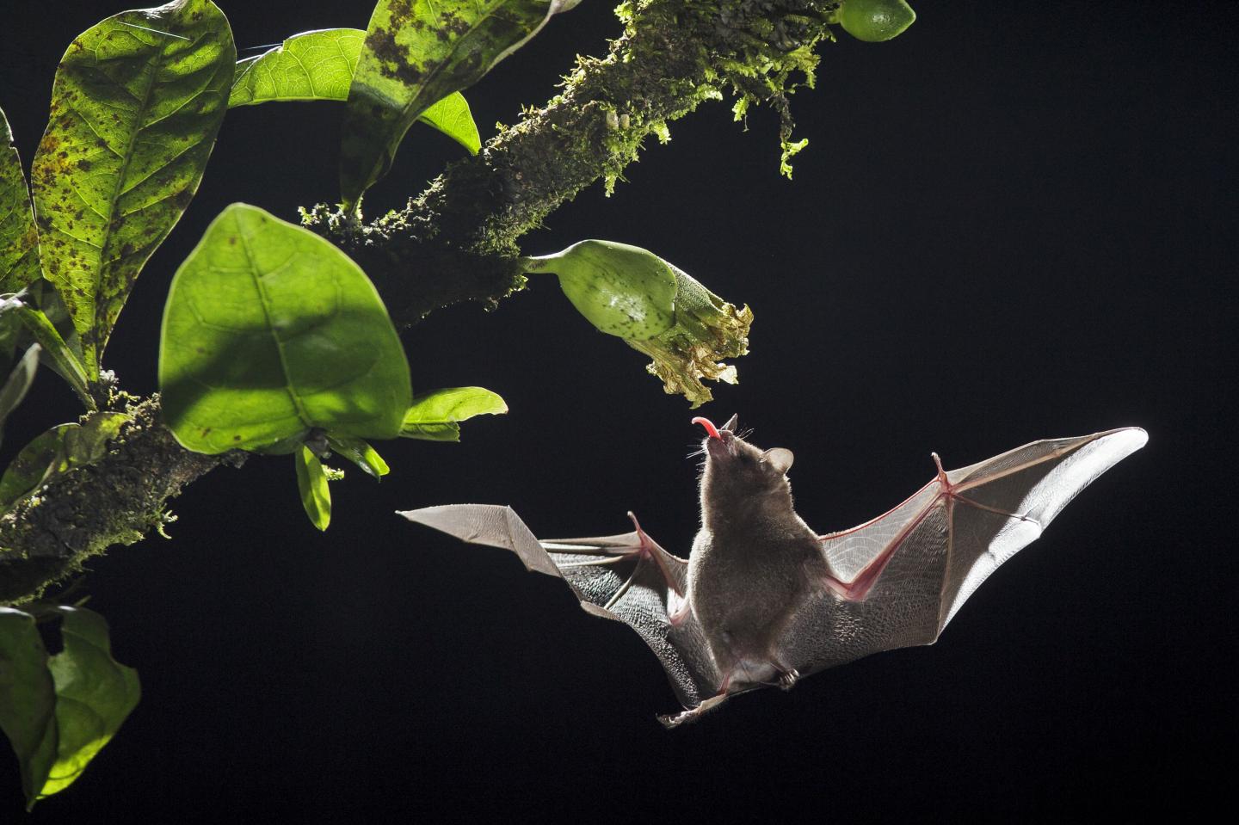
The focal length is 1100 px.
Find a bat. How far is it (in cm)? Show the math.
Pixel: (803, 571)
Edge pixels: (407, 515), (1143, 441)
Apparent span = √((1143 - 407)² + (515 - 441)²) = 740 px
Physical span ≈ 23.6 cm
Depth = focal length × physical span / apparent span = 1100 × 23.6 / 740 = 35.1 cm
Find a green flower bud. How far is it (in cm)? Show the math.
Pixel: (652, 312)
Edge pixels: (528, 258), (734, 366)
Apparent span = √((734 - 528)² + (366 - 258)²) = 233 px
Physical span ≈ 5.9 cm
Depth = focal length × physical span / apparent span = 1100 × 5.9 / 233 = 27.9 cm
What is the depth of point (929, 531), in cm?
35.6
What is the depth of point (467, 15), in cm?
25.0
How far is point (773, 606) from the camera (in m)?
0.34
